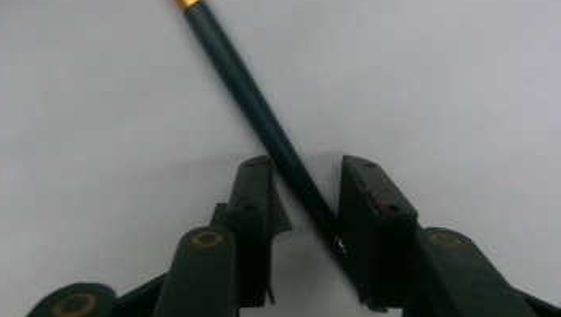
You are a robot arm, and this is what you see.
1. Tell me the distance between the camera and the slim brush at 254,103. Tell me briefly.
Roughly 9.8 cm.
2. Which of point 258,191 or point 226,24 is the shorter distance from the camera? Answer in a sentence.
Point 258,191 is nearer the lens.
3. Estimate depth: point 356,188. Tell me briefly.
Roughly 7.9 cm from the viewpoint.
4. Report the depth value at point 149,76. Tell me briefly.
Looks like 9.8 cm.
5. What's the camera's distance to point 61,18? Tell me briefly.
Approximately 9.5 cm.
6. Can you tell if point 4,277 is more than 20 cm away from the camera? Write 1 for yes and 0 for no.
0
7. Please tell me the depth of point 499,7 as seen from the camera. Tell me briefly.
Depth: 10.0 cm.
